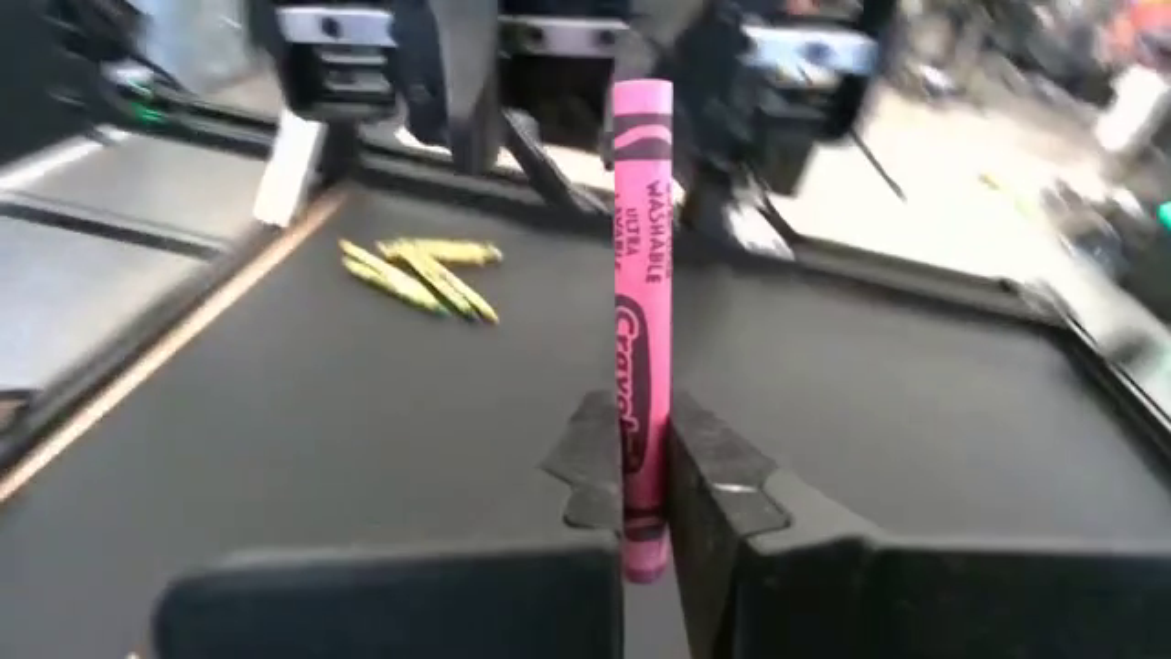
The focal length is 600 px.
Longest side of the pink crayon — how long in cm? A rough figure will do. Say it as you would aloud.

Eight centimetres.

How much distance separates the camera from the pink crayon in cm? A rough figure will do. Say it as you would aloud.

Nine centimetres.

